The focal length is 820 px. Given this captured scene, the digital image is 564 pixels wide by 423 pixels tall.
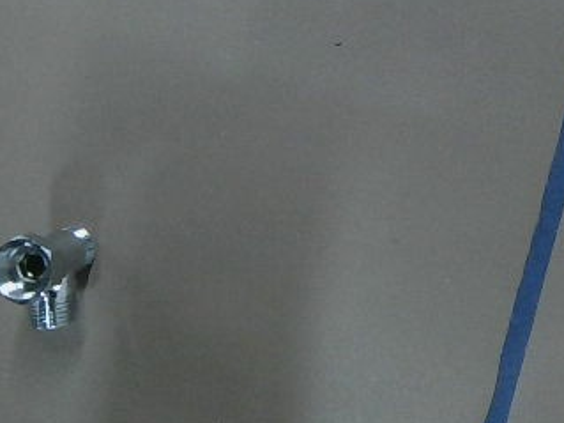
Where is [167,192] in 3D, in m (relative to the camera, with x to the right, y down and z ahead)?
(-0.052, -0.009, 0.374)

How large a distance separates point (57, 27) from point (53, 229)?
0.092 metres

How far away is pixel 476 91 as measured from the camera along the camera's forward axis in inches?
13.94

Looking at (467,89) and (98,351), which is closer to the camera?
(467,89)

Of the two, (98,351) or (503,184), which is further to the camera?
(98,351)

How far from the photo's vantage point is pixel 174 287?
377 mm

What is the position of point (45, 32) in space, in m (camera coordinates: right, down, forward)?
(-0.108, -0.082, 0.373)

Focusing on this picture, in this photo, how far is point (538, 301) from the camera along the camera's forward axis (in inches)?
14.15

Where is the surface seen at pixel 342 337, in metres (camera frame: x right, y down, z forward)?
(0.027, 0.056, 0.371)

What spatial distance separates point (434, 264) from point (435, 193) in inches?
1.23

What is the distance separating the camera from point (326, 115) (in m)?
0.363

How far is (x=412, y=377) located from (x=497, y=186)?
0.093 m

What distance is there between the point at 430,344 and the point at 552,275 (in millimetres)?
62

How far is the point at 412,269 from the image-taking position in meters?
0.364

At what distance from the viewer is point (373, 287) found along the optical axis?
36.7 centimetres

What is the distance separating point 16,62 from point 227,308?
14.7 centimetres

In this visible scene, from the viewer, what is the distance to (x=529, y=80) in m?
0.351

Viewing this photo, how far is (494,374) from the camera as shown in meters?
0.365

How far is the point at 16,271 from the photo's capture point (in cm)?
33.3

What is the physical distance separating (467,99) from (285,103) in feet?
0.266
